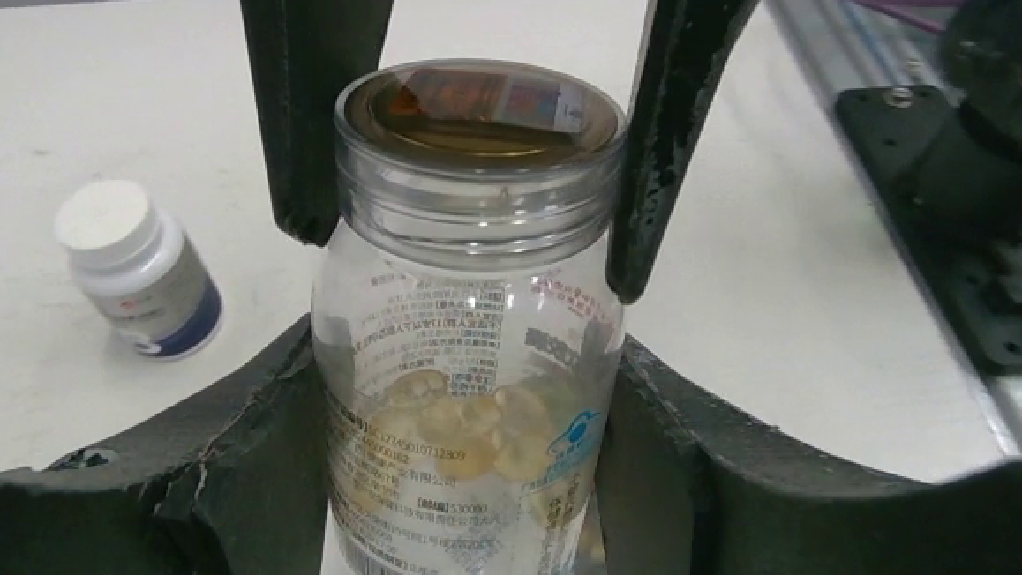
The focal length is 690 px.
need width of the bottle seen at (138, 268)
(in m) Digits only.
0.047

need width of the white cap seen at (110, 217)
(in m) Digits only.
0.038

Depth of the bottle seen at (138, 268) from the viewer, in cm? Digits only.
29.4

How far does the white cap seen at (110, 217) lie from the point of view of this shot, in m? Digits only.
0.287

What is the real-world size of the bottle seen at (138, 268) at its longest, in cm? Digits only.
9.4

